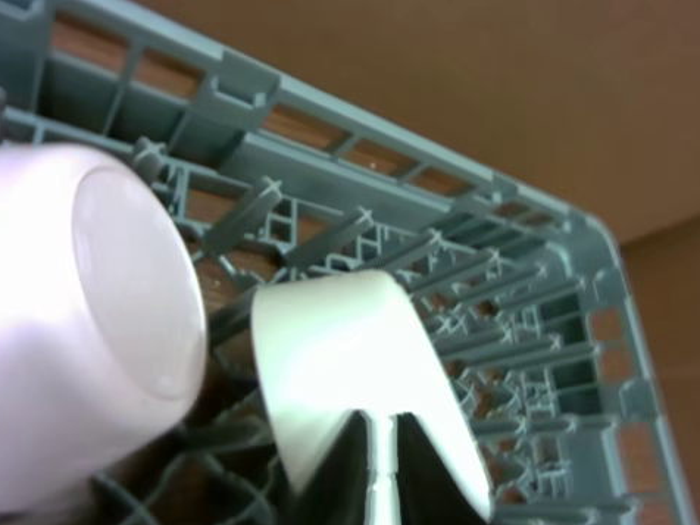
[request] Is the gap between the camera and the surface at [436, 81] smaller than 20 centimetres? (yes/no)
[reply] No.
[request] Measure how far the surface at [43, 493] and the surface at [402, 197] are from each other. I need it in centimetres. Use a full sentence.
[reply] The actual distance between the surface at [43, 493] and the surface at [402, 197] is close to 24.6 centimetres.
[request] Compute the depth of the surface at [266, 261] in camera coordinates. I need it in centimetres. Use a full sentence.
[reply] The distance from the camera to the surface at [266, 261] is 30.5 centimetres.
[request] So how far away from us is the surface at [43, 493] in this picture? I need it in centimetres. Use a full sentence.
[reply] From the lens, the surface at [43, 493] is about 13.9 centimetres away.
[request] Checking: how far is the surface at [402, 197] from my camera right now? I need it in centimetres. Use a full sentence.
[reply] Relative to the camera, the surface at [402, 197] sits at a depth of 32.3 centimetres.
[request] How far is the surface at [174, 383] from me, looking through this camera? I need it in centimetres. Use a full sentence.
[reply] Relative to the camera, the surface at [174, 383] sits at a depth of 15.4 centimetres.
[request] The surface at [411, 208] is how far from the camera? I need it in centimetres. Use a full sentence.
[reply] The surface at [411, 208] lies at roughly 33.8 centimetres from the camera.
